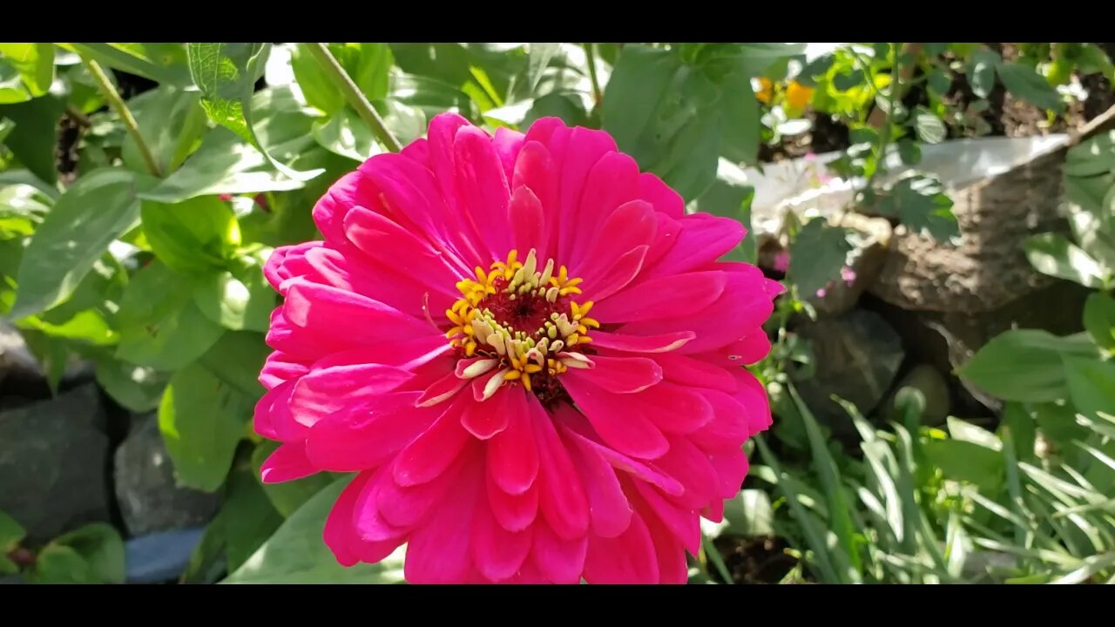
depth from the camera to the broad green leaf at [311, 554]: 9.9 in
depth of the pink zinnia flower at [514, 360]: 8.5 in
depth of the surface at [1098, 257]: 13.2 in
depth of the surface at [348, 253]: 8.4 in
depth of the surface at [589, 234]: 8.9 in
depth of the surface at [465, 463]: 8.2 in
